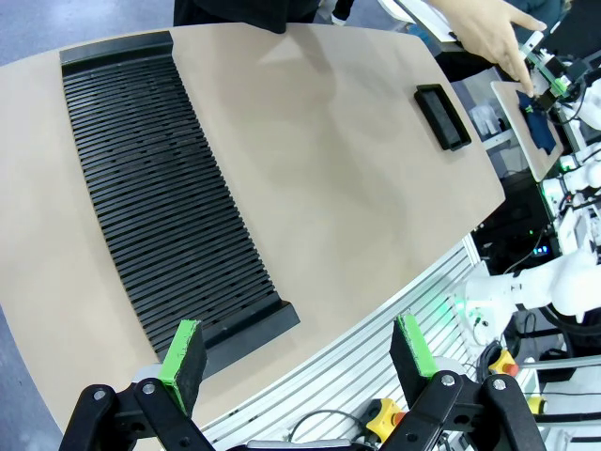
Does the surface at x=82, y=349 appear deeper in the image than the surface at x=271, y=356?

no

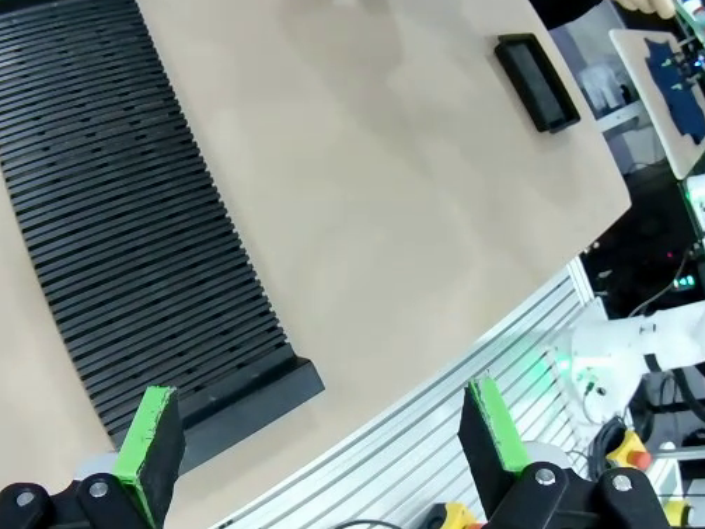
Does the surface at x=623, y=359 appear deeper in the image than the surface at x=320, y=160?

yes

